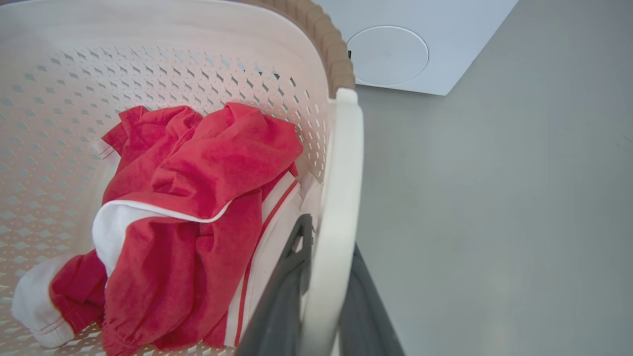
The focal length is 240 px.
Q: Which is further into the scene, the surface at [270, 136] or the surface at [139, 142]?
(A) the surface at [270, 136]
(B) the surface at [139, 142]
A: B
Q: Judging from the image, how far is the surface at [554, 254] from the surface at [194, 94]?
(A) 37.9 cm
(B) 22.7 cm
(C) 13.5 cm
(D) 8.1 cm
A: A
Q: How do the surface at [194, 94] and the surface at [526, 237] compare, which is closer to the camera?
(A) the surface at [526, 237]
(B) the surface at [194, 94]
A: B
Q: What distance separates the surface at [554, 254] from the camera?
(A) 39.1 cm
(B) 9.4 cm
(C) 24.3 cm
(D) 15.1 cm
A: C
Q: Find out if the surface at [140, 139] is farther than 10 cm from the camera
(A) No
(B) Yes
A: B
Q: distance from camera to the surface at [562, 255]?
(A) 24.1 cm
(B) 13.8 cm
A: A
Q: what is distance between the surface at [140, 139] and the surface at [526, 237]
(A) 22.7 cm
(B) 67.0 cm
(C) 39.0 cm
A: C
